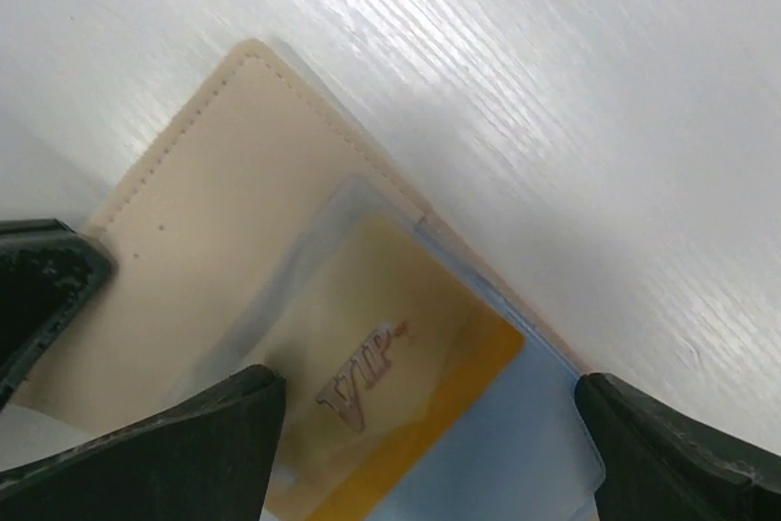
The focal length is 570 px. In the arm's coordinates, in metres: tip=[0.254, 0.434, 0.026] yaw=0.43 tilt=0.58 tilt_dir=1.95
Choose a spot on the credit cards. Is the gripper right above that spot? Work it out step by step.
Credit cards: at (412, 406)
Going straight down, the gripper lands at: (429, 382)
Offset right in the image ~ -0.003 m
Offset up in the image ~ -0.005 m
Image right, in the arm's axes = (cos(yaw), sin(yaw)) = (cos(0.43), sin(0.43)) = (0.909, 0.417)
Image up, in the arm's axes = (-sin(yaw), cos(yaw)) = (-0.417, 0.909)
Move = offset right * image right + offset up * image up = -0.003 * (0.909, 0.417) + (-0.005) * (-0.417, 0.909) = (-0.001, -0.006) m
New position = tip + move = (0.254, 0.434) + (-0.001, -0.006) = (0.253, 0.428) m
Distance to move = sqrt((-0.001)**2 + (-0.006)**2) = 0.006 m
Lined up (within 0.02 m)? 0.006 < 0.02, so yes
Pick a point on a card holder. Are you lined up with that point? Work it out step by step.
Card holder: at (188, 236)
Going straight down, the gripper lands at: (429, 382)
Offset right in the image ~ -0.061 m
Offset up in the image ~ 0.037 m
Image right, in the arm's axes = (cos(yaw), sin(yaw)) = (cos(0.43), sin(0.43)) = (0.909, 0.417)
Image up, in the arm's axes = (-sin(yaw), cos(yaw)) = (-0.417, 0.909)
Move = offset right * image right + offset up * image up = -0.061 * (0.909, 0.417) + 0.037 * (-0.417, 0.909) = (-0.071, 0.008) m
New position = tip + move = (0.254, 0.434) + (-0.071, 0.008) = (0.183, 0.442) m
Distance to move = sqrt((-0.071)**2 + 0.008**2) = 0.071 m
Lined up (within 0.02 m)? 0.071 >= 0.02, so no
